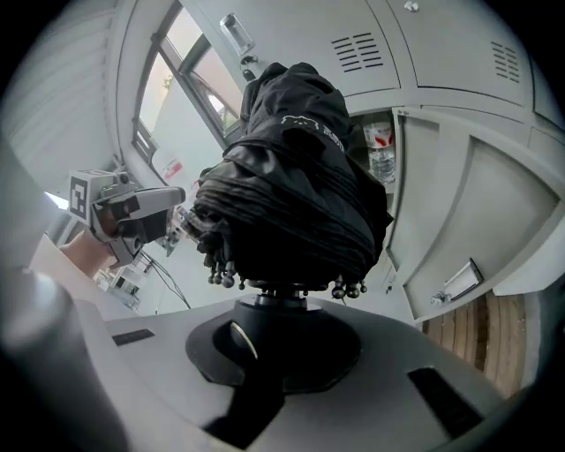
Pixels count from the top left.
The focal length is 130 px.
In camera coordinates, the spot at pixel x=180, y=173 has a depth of 97.1 cm.
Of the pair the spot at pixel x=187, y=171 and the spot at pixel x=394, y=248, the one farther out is the spot at pixel x=187, y=171.
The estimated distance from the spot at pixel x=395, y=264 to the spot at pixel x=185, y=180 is 151.1 cm.
